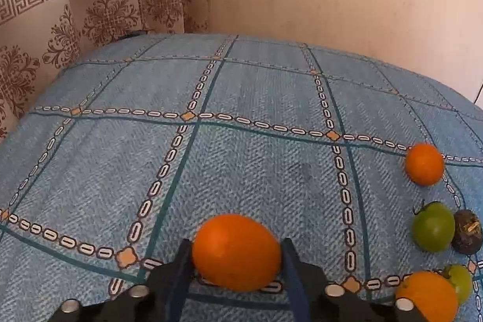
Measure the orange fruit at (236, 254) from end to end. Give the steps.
Actual size ≈ 3.3 cm
Endpoints: (225, 287), (249, 217)
Size in the image = √((249 − 225)² + (287 − 217)²) = 74 px
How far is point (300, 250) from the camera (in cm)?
13.3
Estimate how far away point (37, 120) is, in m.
0.191
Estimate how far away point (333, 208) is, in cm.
15.1
